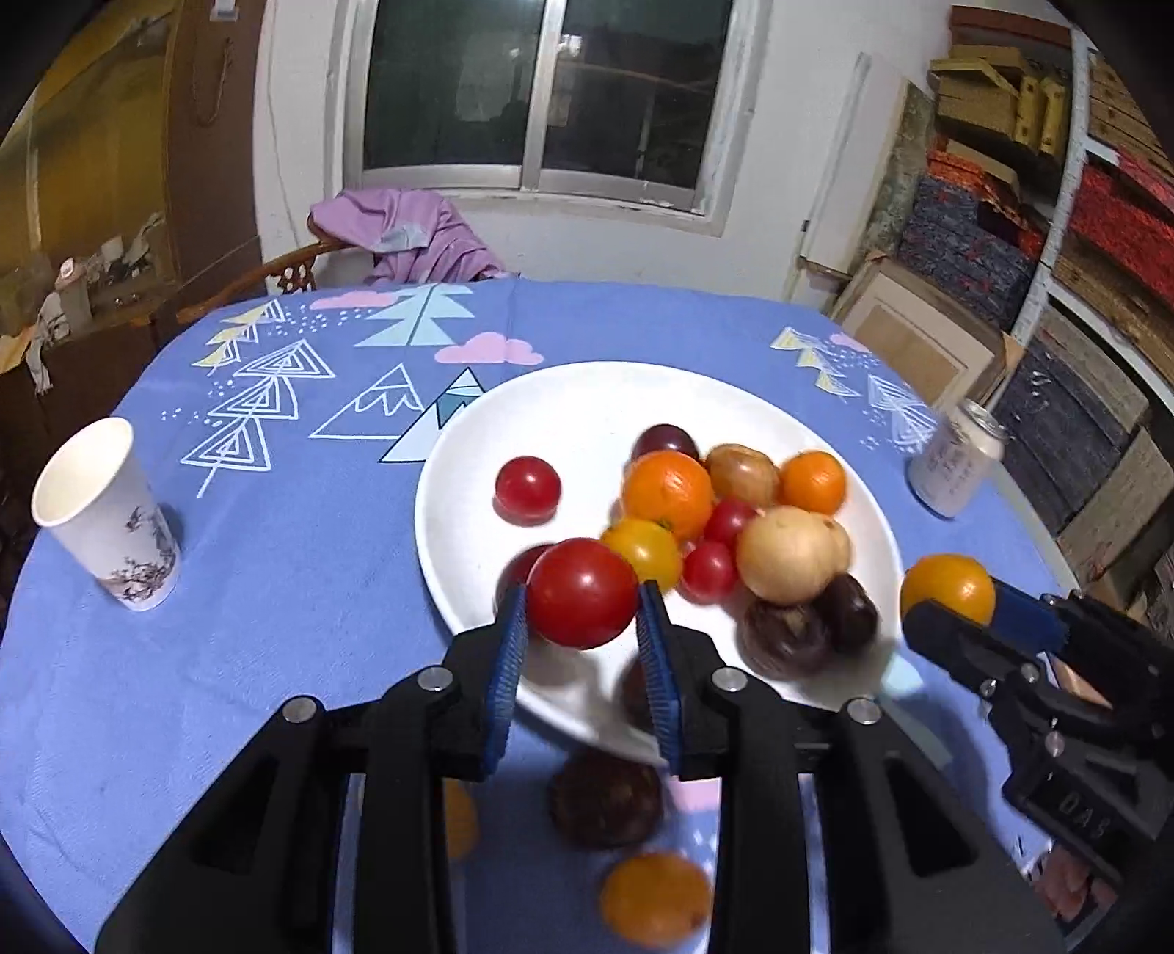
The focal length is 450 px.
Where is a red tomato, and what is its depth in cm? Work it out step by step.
Pixel: (580, 591)
Edge pixels: (527, 593), (637, 593)
Apparent size = 637 - 527 = 110 px
Physical size: about 2.9 cm
Distance = focal length * physical size / apparent size = 450 * 2.9 / 110 = 11.9 cm
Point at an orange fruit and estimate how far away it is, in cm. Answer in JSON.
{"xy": [813, 481], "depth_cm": 22.3}
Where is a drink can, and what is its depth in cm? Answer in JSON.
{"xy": [960, 455], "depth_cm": 25.9}
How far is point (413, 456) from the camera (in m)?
0.26
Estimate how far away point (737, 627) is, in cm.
19.7
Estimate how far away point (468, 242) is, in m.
0.82
